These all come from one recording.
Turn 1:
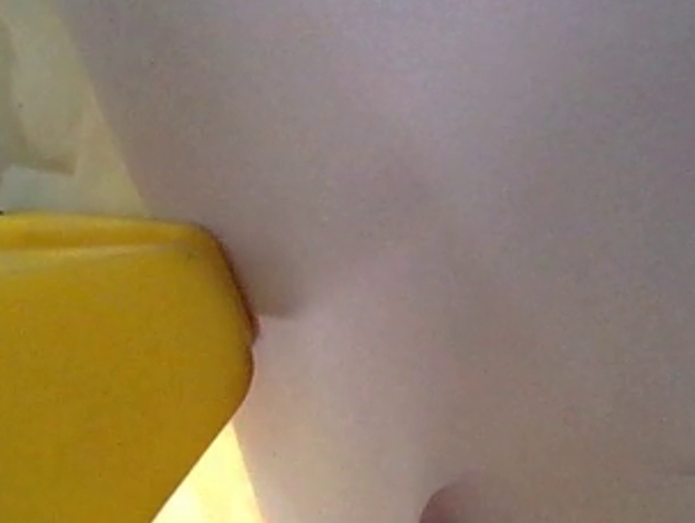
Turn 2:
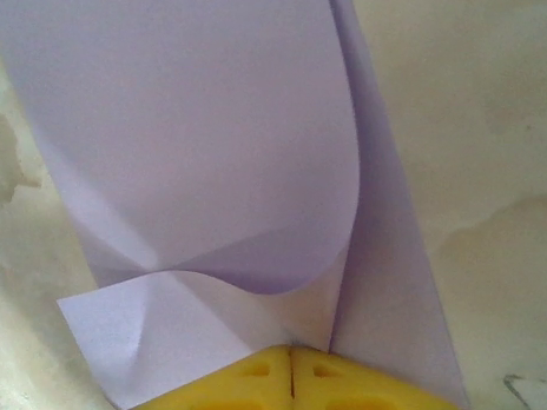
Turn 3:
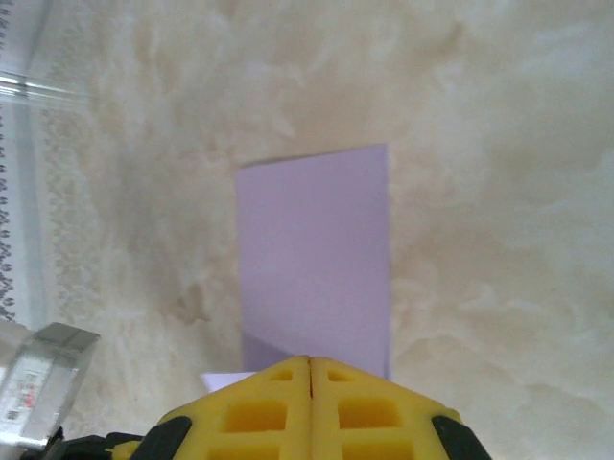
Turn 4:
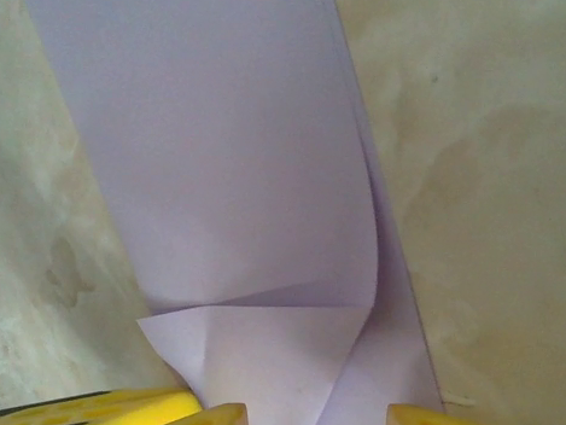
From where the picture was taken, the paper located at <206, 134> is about 11.5 cm away.
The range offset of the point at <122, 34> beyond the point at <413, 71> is 5.1 cm.
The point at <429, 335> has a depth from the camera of 8.7 cm.
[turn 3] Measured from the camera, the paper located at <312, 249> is 17.9 cm away.
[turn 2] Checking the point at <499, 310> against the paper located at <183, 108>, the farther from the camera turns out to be the paper located at <183, 108>.
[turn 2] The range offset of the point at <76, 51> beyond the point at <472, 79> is 4.9 cm.
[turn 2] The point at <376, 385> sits 7.3 cm from the camera.
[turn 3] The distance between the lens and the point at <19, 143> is 69.8 cm.
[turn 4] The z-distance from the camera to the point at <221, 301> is 13.0 cm.
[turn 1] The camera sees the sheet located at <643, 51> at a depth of 5.7 cm.
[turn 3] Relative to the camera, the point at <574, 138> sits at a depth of 10.5 cm.
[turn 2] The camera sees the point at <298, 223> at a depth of 8.1 cm.
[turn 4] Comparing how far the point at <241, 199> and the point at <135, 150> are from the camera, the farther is the point at <135, 150>.
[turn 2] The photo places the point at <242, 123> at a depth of 8.2 cm.
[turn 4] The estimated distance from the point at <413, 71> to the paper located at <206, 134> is 5.5 cm.
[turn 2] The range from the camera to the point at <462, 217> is 6.3 cm.
